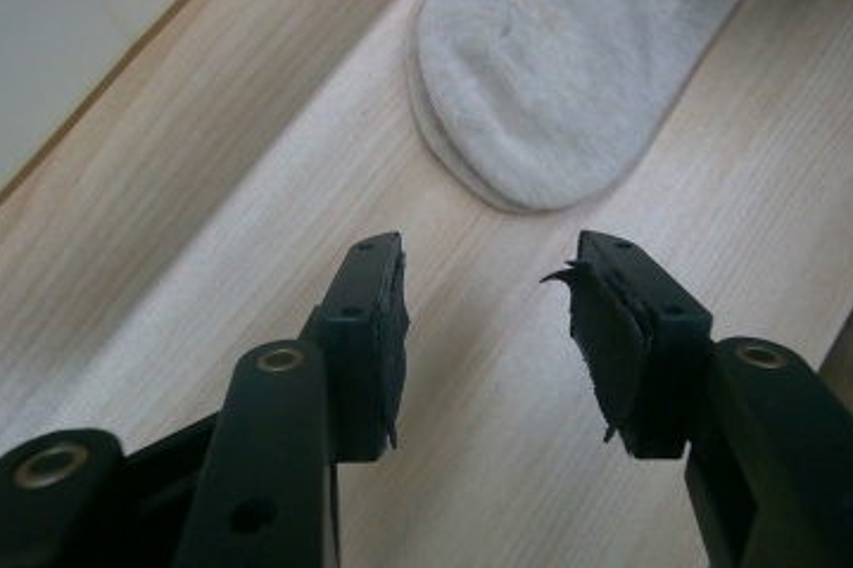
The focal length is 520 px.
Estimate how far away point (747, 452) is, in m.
0.06
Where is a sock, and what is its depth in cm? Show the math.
Position in the image: (550, 74)
Edge pixels: (412, 104), (671, 104)
Apparent span = 671 - 412 = 259 px
Real span ≈ 8.0 cm
Distance from the camera = focal length · real span / apparent span = 520 · 8.0 / 259 = 16.1 cm
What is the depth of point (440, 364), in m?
0.14
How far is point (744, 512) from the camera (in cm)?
6.6
